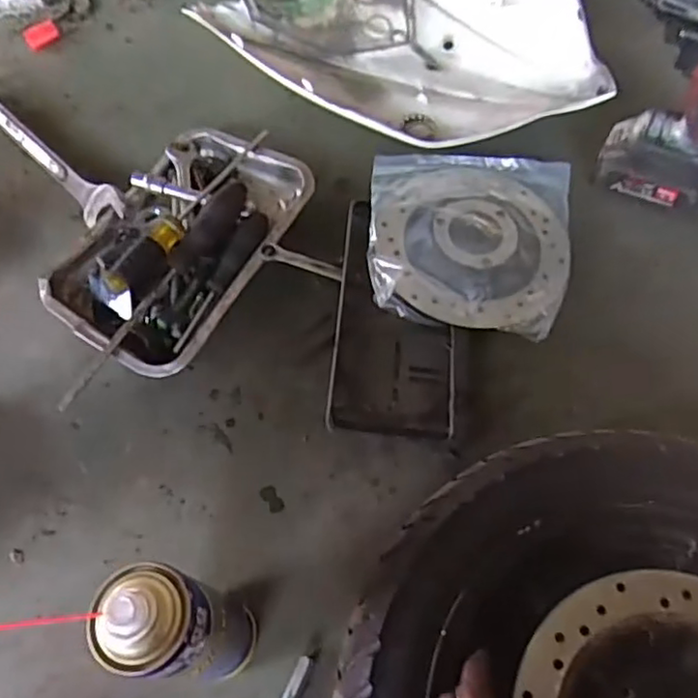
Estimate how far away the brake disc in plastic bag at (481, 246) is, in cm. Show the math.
Edges: (367, 246), (570, 246)
Real size ≈ 22.1 cm
Size in the image = 570 − 367 = 203 px
Focal length ≈ 640 px
Depth = focal length × real size ÷ size in the image = 640 × 22.1 ÷ 203 = 69.7 cm
